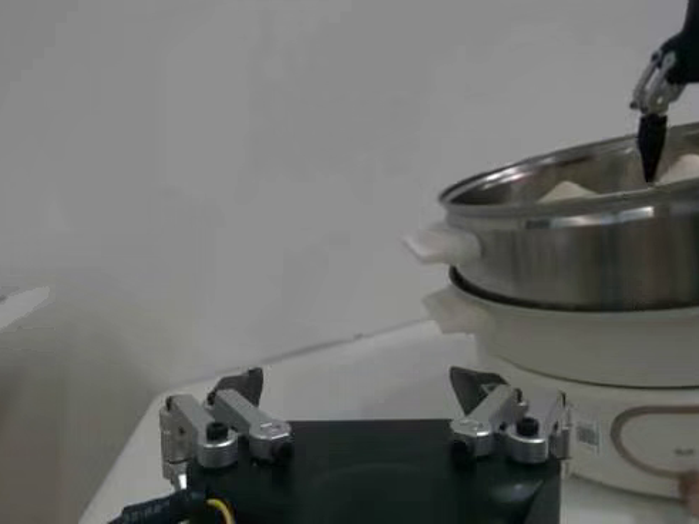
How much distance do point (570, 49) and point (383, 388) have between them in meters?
0.536

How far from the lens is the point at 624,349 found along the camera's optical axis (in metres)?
0.294

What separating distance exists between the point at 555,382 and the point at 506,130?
454 mm

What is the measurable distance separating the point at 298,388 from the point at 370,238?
0.241 metres

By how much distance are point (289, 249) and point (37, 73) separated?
415mm

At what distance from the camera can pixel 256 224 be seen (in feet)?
2.233

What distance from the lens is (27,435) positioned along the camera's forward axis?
713 millimetres

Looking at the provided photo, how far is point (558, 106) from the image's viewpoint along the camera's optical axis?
684 millimetres

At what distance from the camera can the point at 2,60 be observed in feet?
1.984

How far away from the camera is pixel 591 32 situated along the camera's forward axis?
66.5 cm

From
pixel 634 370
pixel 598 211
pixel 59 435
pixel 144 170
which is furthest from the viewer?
pixel 59 435

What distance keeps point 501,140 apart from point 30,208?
2.244 ft

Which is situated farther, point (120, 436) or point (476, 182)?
point (120, 436)

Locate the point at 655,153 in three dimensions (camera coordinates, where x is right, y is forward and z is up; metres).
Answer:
(0.283, 0.440, 0.101)

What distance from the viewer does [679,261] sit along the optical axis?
26.4 centimetres

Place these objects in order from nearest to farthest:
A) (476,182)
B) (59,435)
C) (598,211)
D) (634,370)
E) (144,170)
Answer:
(598,211), (634,370), (476,182), (144,170), (59,435)

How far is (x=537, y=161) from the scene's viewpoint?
19.87 inches

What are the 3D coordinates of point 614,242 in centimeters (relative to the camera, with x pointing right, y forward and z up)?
(15.3, 27.5, 1.1)

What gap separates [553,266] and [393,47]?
46.4cm

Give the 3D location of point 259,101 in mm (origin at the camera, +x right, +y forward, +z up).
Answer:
(-125, 647, 222)

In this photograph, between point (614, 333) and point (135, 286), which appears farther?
point (135, 286)

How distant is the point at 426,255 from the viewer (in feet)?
1.180

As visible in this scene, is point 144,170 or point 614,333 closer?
point 614,333
